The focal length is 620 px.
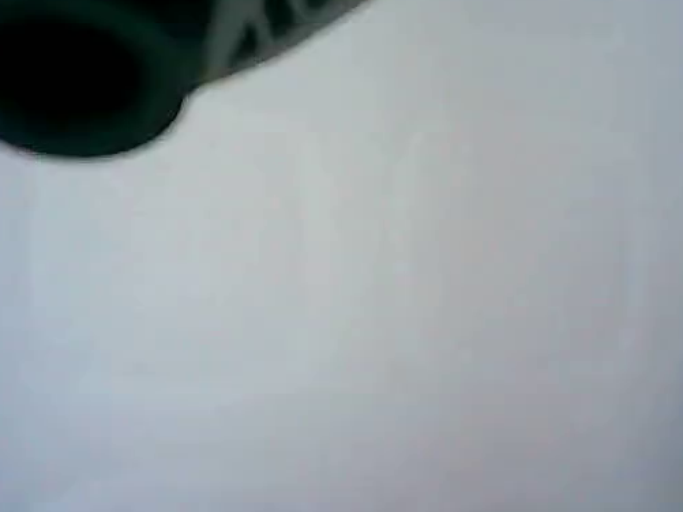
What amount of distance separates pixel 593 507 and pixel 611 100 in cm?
17.2

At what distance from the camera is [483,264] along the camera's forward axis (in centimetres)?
26.4

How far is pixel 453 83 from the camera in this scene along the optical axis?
0.26 meters

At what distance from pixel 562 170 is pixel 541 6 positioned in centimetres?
6.7

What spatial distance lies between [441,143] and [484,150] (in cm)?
1.8

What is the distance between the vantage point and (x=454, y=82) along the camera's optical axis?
25.9 centimetres

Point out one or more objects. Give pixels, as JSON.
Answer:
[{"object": "black sleeve", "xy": [53, 72]}]

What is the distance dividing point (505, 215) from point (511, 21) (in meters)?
0.08

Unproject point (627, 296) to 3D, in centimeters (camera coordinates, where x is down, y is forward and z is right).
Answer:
(1.7, 25.9, 11.9)

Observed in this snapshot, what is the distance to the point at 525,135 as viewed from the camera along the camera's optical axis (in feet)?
0.85

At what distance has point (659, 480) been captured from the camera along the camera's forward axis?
26.4cm

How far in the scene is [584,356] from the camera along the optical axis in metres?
0.26

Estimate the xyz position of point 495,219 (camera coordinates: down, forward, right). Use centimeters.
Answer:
(-1.5, 26.2, 6.5)

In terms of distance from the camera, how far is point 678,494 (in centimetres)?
26.3

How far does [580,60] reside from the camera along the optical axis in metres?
0.25
